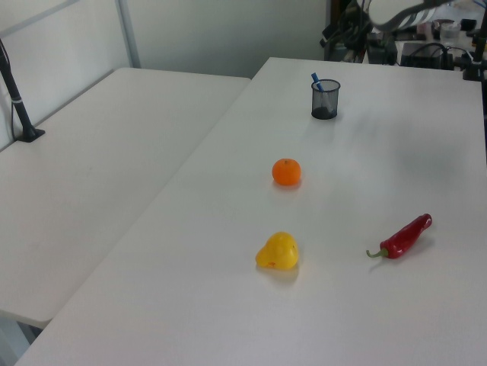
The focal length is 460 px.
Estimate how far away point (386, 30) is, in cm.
107.5
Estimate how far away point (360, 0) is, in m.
1.19
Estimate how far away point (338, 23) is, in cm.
124.9
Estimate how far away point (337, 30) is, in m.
1.25
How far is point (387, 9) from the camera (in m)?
1.04
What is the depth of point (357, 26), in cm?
124.9
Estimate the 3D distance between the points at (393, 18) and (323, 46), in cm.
30.8
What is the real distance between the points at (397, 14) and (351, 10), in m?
0.22
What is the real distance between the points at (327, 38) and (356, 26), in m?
0.08
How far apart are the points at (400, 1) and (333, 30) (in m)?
0.26
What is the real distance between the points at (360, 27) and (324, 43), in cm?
11.2
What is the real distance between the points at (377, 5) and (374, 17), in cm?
2.8
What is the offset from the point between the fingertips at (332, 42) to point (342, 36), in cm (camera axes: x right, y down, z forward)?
3.3, -2.1, 1.8
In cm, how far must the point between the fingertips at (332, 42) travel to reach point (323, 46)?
5.2
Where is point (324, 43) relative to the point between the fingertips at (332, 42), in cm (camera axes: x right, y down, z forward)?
-3.3, 1.8, -4.5
